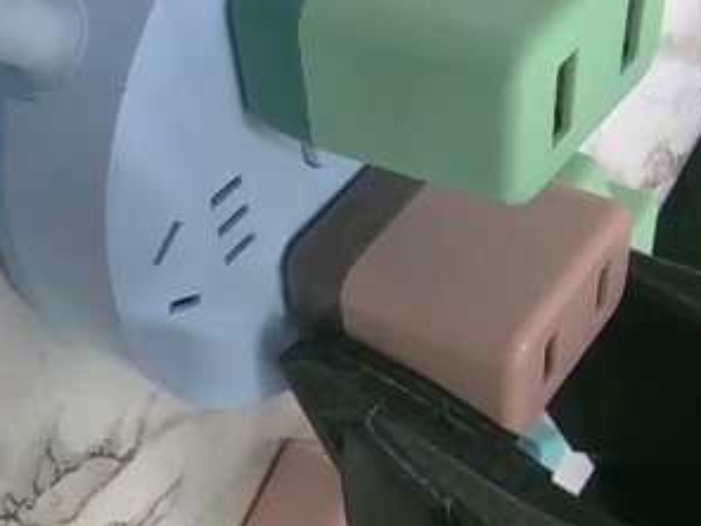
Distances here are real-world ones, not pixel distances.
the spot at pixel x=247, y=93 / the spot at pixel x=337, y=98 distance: 0.7 in.
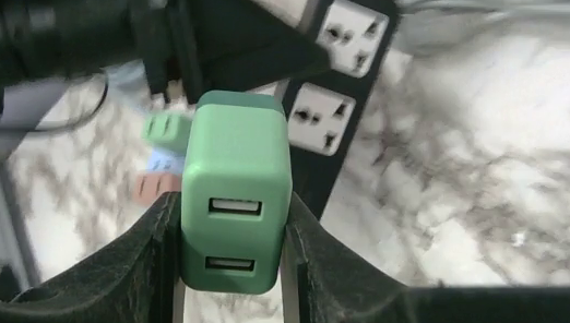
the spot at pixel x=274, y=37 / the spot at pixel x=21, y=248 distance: 18.4 in.
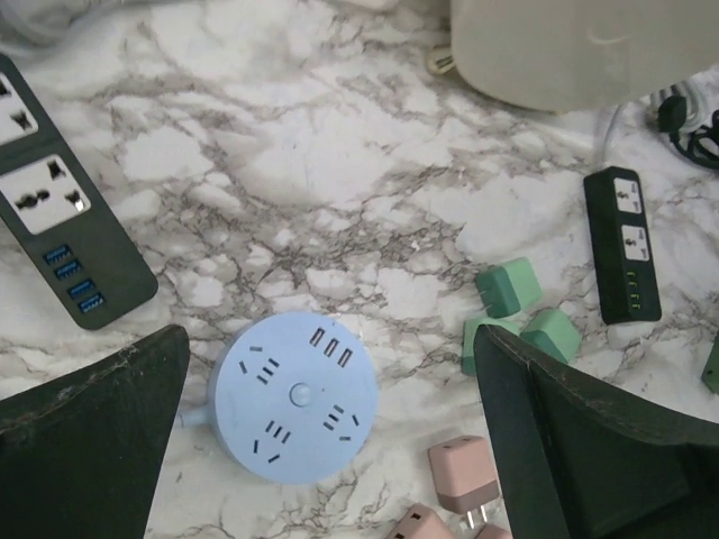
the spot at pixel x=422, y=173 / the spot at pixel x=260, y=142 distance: 5.6 in.
